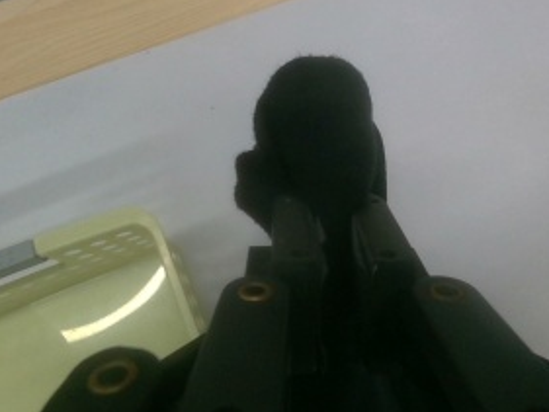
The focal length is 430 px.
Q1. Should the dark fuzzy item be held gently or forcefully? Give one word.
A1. Gently

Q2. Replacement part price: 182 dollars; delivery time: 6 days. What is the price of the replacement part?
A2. 182 dollars

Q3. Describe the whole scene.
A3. A black gripper reaches in from the bottom and appears to hold a dark, fuzzy, soft-looking item over a plain whitish surface. A pale yellow-green basket with small holes near its rim sits at the lower left. A strip of light wood shows at the top left.

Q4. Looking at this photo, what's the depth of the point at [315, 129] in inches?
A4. 4.3 in

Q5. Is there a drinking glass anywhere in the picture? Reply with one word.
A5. No

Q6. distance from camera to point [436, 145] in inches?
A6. 12.8 in

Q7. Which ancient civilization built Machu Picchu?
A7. Machu Picchu was built by the Inca civilization in the 15th century.

